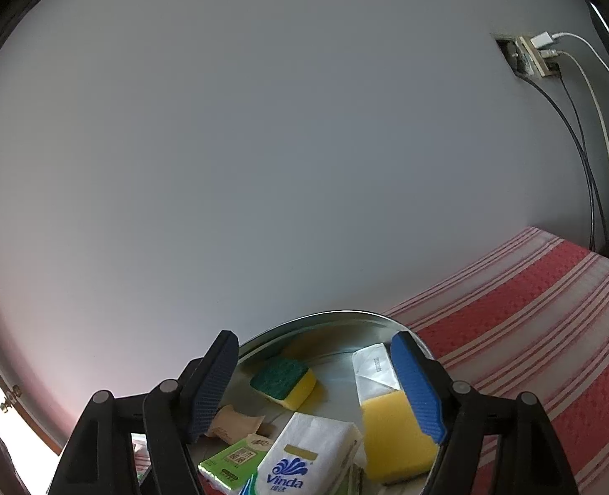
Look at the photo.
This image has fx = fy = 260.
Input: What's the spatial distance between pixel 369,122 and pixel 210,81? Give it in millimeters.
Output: 203 millimeters
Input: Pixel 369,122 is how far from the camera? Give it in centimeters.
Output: 28.1 centimeters
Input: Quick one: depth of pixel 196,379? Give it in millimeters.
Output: 77 millimeters
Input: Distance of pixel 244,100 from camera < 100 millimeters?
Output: no
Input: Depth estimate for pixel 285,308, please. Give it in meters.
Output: 0.355 meters
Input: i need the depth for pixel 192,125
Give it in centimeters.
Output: 27.2 centimeters
